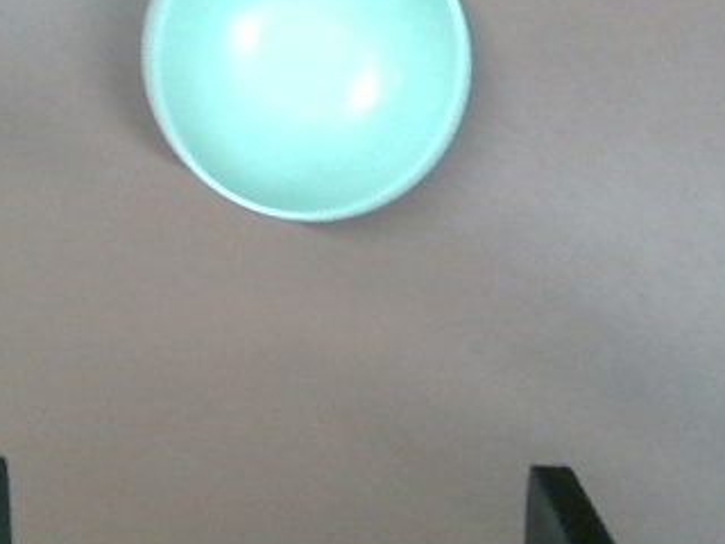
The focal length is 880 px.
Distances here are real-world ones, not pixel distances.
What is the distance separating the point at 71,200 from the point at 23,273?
4.3 cm

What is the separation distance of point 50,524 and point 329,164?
0.759 feet

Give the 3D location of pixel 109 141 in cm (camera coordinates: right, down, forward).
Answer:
(-12.2, -6.3, 41.3)

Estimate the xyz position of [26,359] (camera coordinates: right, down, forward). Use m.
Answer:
(-0.166, 0.042, 0.430)

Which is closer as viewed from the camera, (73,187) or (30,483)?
(73,187)

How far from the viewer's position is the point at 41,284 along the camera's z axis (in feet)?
1.39

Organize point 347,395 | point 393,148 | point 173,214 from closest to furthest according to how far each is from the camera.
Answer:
point 393,148, point 173,214, point 347,395

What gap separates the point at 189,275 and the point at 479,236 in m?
0.14

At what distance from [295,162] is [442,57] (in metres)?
0.08

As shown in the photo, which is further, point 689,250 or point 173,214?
point 689,250

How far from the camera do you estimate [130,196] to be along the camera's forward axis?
16.52 inches

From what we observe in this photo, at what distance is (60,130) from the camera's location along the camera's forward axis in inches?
16.11

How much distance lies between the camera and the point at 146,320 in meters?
0.43

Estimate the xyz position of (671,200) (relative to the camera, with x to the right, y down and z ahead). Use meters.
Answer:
(0.157, -0.037, 0.451)

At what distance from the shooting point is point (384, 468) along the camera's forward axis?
463 mm

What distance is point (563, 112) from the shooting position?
1.427 feet

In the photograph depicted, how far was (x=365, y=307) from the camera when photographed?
0.45 m

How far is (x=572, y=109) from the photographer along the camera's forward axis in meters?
0.43

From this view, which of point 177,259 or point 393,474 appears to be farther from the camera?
point 393,474

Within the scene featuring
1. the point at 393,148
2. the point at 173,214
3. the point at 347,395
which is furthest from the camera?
the point at 347,395

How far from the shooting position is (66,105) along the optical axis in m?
0.41

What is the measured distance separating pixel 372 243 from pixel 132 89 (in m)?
0.14

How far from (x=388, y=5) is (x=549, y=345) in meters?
0.19
